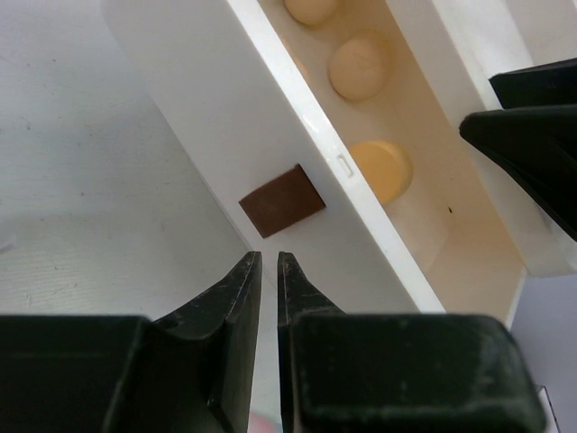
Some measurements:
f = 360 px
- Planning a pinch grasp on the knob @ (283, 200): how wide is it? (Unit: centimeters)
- 2.0 cm.
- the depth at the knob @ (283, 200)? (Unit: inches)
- 5.7 in.
